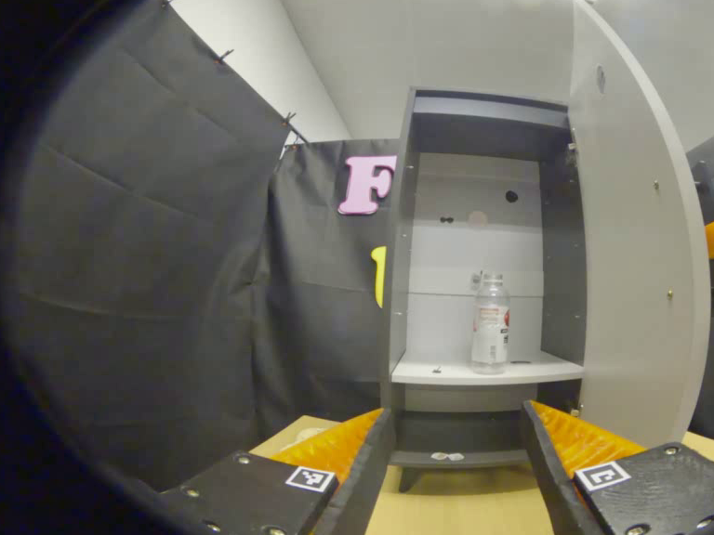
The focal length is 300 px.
Measure the straight-line distance from pixel (458,31) to pixel (327,451). (Unit: cm) Just the number. -> 264.8
What is the distance between pixel (400,72) and pixel (454,298), measured point to point? (Unit: cm) Just the number. -> 256.4
How far away does pixel (454,298) sit from the point where this was shot? (Unit: cm) Just the number. -> 74.6
Report the depth value at pixel (400,72). (Unit: cm) Just the number. -> 218.6
Say the depth of pixel (327,451). (Unit: cm) Just the number. -> 10.6
please estimate depth for pixel (343,271)
(Unit: cm) Just the number. -> 117.5
What distance is pixel (362,461) from the camera at? (Unit: cm) Just the number. -> 9.8
Check whether the distance from the camera to pixel (458,31) is below 100 centimetres. -> No.
